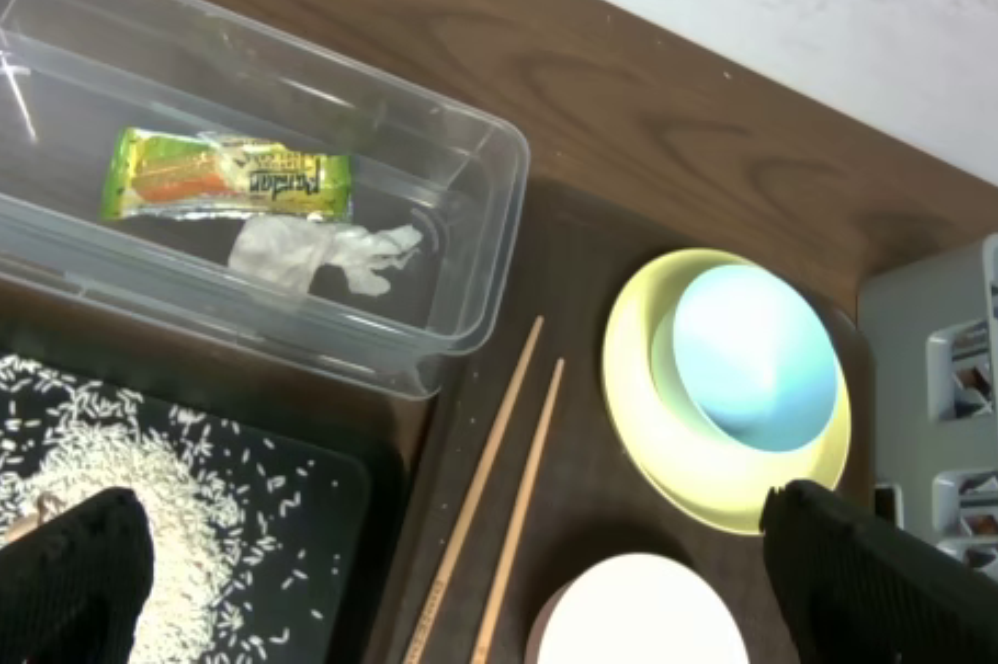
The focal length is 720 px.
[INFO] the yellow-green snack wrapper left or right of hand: Left.
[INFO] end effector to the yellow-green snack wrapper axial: 32 centimetres.
